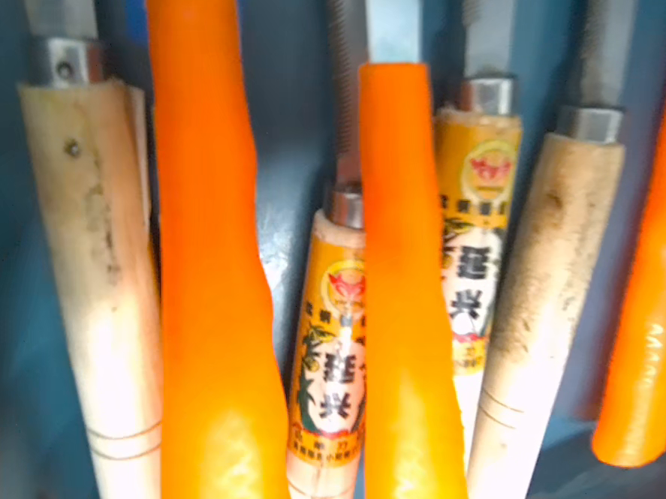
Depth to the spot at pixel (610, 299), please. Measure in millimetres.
188 millimetres

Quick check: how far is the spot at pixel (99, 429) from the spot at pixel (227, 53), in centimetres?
9.0 centimetres

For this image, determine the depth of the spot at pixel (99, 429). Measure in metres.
0.123 metres

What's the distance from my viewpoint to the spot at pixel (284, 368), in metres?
0.149 metres

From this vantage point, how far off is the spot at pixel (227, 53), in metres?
0.092 metres

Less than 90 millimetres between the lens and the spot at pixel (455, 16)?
No

